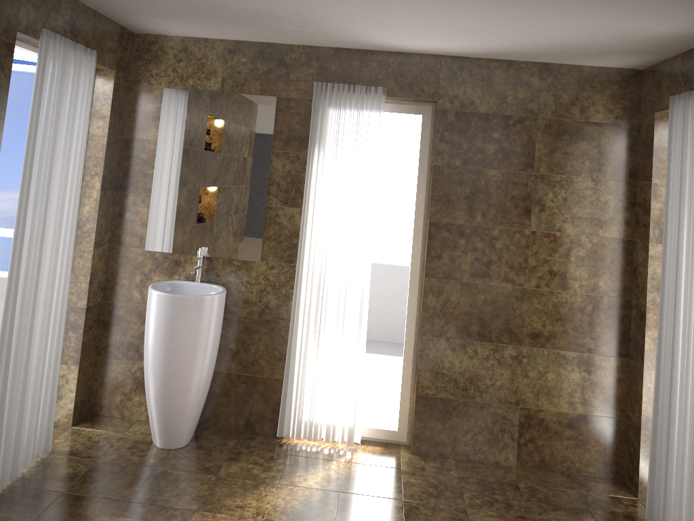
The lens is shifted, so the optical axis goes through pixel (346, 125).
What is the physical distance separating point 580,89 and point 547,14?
1157 millimetres

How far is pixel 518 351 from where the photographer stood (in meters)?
3.61

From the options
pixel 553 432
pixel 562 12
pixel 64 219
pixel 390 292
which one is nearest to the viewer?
pixel 562 12

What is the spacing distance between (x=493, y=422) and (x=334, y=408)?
38.5 inches

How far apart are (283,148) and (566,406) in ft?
7.73

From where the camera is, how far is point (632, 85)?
3.71m

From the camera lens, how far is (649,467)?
3.07 meters

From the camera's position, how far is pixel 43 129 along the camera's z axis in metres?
2.96

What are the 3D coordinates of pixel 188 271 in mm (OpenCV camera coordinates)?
(-1031, 947, 3801)

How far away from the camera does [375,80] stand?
3.83 metres

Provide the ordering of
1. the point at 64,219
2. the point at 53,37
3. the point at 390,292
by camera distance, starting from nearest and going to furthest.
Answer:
the point at 53,37 < the point at 64,219 < the point at 390,292

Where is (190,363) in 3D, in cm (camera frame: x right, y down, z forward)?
(-89, 136, 335)

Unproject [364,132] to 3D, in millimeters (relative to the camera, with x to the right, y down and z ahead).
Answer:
(111, 45, 3777)

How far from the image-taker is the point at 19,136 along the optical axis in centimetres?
366

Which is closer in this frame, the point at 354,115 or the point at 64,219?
the point at 64,219

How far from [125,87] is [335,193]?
1571 mm

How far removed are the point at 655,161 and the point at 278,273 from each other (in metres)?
2.40

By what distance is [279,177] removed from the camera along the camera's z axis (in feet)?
12.5

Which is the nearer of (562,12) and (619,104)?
(562,12)

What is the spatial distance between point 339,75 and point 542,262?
1744 millimetres

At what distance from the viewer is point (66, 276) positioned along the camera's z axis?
10.7 ft

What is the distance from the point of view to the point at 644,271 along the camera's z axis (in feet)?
11.4

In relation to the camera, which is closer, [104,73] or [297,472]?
[297,472]
